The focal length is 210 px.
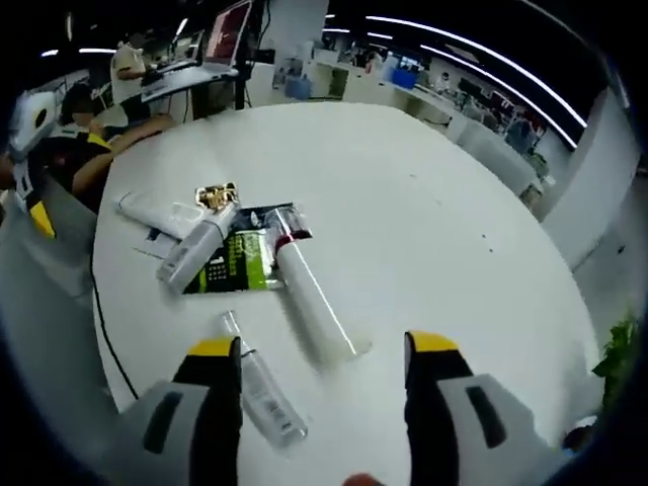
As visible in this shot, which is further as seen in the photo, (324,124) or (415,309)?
(324,124)

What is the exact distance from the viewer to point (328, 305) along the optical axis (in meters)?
0.171

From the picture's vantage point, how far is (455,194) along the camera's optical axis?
1.353ft

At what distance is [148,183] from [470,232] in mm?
601

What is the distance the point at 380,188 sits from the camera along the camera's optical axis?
0.356 m

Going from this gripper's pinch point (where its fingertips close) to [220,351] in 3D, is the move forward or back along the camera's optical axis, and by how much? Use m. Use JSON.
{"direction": "back", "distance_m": 0.044}

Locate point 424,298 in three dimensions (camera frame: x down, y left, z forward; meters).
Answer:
(0.068, -0.126, 0.233)

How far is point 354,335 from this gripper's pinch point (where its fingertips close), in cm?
4.1

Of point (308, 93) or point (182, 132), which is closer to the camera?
point (182, 132)

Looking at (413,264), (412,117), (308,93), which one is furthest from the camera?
(308,93)

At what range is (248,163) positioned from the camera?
33.9 centimetres

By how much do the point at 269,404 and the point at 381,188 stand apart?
1.145 ft

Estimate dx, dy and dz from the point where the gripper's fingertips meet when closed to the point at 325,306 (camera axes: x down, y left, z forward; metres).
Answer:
(-0.003, 0.008, 0.043)

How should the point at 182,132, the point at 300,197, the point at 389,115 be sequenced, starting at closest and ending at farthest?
the point at 300,197, the point at 182,132, the point at 389,115

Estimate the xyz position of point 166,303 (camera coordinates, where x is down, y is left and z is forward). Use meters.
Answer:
(0.063, 0.161, 0.172)

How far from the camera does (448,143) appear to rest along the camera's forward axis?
0.697m

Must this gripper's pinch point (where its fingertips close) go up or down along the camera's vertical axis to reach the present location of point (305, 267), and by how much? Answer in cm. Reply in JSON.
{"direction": "up", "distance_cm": 3.3}

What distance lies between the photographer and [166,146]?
0.354 meters

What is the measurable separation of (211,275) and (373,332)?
0.177 m

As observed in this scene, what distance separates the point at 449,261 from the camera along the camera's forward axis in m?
0.278

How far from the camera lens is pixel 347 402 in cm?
15.1

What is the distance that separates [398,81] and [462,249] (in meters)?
2.851

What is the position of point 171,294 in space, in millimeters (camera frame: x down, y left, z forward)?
(54, 158, 180)

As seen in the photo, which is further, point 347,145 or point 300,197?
point 347,145

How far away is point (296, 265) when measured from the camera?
7.45 inches

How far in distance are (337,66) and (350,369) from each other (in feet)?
11.835

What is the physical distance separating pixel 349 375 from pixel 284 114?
0.614 meters
